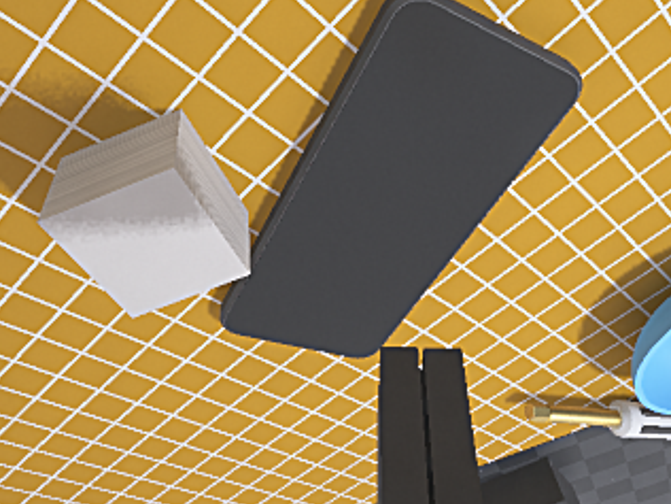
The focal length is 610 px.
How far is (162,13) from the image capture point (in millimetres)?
158

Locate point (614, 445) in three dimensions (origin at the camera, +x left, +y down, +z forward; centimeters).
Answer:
(-16.7, 11.5, 36.0)

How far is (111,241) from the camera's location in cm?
17.0

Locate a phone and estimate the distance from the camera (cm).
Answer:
(398, 173), 19.3 cm

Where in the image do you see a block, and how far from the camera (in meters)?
(149, 215), 0.165 meters

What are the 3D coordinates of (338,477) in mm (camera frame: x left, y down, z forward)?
(-2, 123, 340)

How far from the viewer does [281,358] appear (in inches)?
10.33

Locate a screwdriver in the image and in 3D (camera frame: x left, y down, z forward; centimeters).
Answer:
[621,420], at (-14.9, 8.7, 31.2)

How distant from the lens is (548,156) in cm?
20.6

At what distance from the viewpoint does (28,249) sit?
0.206 meters

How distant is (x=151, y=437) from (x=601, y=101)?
0.782 ft

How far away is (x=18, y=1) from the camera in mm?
152

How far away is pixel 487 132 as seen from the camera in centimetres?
18.6

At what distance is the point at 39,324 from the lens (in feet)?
0.755
